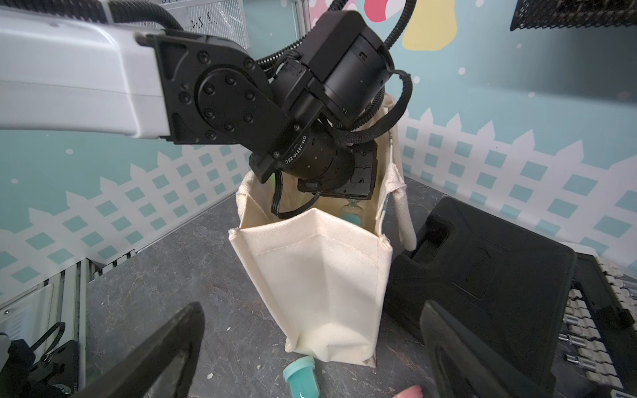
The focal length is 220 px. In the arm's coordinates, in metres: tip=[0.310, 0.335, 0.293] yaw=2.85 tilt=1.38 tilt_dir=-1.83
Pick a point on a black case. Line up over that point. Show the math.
Black case: at (482, 275)
Spot straight below the gripper: below the picture
Offset right in the picture ≈ 0.211 m
Offset up in the picture ≈ 0.140 m
Picture right, in the arm's axes = (cos(yaw), sin(yaw)) = (cos(2.85), sin(2.85)) = (-0.958, 0.287)
Picture up, in the arm's axes = (-sin(yaw), cos(yaw)) = (-0.287, -0.958)
Move = offset right × picture right + offset up × picture up = 0.211 × (-0.958, 0.287) + 0.140 × (-0.287, -0.958) = (-0.242, -0.074) m
New position = tip + move = (0.310, 0.335) + (-0.242, -0.074) = (0.068, 0.261) m
Distance to move = √((-0.242)² + (-0.074)²) = 0.253 m
Lined up before moving (within 0.02 m)? 0.253 ≥ 0.02, so no
